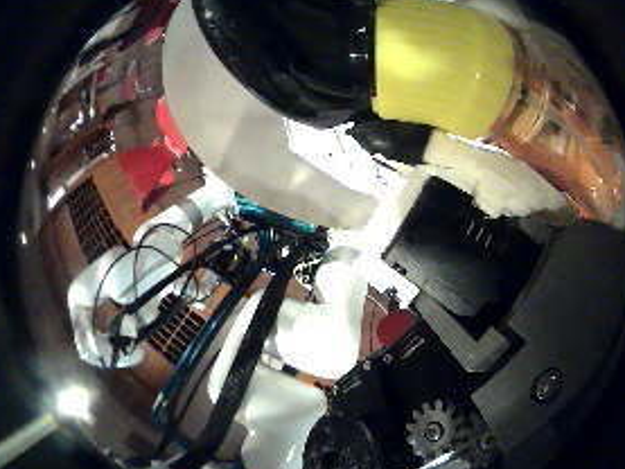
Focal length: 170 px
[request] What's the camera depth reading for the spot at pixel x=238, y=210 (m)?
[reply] 0.568
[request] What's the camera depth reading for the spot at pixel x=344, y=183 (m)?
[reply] 0.275
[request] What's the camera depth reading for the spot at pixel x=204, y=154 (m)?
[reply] 0.375
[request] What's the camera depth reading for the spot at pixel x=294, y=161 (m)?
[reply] 0.299
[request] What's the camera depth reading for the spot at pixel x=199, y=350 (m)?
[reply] 0.423
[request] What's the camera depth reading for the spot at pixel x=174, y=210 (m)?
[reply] 0.387
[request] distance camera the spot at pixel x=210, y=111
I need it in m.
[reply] 0.294
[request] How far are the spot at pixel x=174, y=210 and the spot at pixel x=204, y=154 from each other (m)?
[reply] 0.168
